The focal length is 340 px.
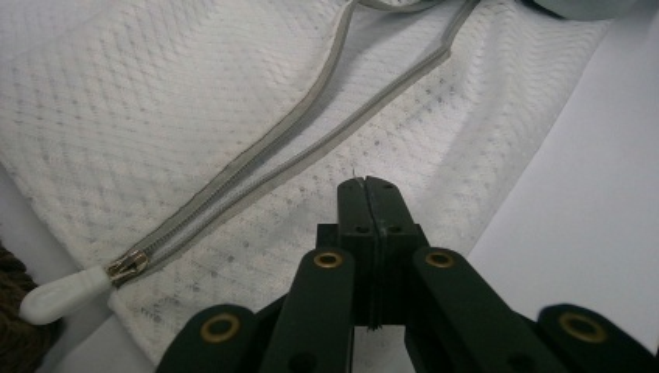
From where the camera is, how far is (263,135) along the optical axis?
5.29 inches

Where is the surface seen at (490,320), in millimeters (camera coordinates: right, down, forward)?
(25, 21, 53)

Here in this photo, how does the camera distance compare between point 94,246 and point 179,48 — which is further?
point 179,48

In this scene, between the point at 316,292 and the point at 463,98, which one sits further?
the point at 463,98

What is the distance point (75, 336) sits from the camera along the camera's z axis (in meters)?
0.096

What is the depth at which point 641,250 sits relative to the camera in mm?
124

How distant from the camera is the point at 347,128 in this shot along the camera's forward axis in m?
0.134

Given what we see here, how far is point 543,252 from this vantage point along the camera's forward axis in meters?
0.125

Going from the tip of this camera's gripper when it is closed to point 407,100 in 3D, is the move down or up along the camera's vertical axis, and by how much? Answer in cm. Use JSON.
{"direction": "up", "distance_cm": 4.6}

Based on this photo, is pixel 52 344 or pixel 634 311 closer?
pixel 52 344

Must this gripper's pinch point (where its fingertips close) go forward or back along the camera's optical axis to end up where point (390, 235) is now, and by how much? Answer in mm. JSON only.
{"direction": "back", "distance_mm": 38}

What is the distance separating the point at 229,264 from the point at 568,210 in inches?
5.02

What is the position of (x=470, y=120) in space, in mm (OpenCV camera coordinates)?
(64, -30, 154)

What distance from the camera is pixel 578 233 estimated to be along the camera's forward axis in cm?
12.8

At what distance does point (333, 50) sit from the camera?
0.160 meters

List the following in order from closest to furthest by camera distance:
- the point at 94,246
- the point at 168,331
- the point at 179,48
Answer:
the point at 168,331 → the point at 94,246 → the point at 179,48

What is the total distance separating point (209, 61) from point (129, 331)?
0.385 ft

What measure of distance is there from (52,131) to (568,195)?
0.205 m

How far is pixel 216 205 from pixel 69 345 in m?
0.057

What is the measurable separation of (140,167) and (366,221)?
0.296 feet

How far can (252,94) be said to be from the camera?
14.6 cm

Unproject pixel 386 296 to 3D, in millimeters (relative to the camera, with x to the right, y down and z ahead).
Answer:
(13, 25, 76)

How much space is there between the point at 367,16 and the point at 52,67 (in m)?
0.148

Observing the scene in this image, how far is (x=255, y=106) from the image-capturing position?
143 mm

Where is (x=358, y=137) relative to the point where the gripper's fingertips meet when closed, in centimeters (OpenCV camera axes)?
(0.2, -2.7, 2.0)

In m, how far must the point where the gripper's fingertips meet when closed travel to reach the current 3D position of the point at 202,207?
0.054

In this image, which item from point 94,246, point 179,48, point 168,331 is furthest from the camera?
point 179,48
